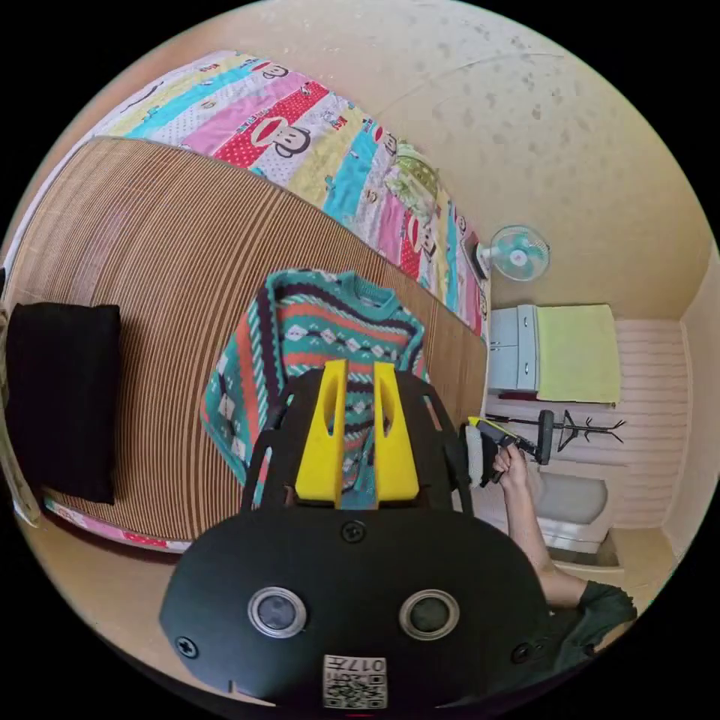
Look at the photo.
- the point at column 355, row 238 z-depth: 22 inches
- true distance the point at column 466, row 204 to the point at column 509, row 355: 64 inches
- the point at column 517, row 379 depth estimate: 75 inches
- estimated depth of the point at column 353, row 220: 22 inches
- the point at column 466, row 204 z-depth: 42 inches
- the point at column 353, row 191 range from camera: 22 inches
